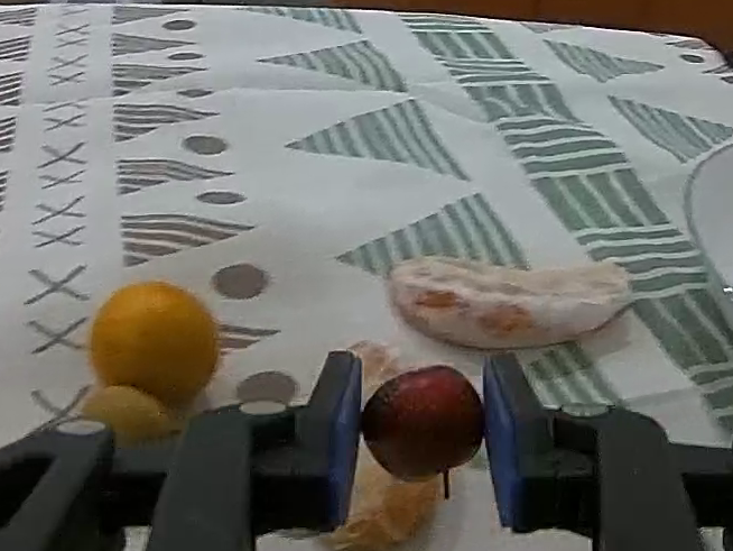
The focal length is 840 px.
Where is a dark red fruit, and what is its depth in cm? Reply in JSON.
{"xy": [421, 422], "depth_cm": 13.0}
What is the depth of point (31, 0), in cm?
152.7
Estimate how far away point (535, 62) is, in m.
0.50
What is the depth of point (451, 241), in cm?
32.3
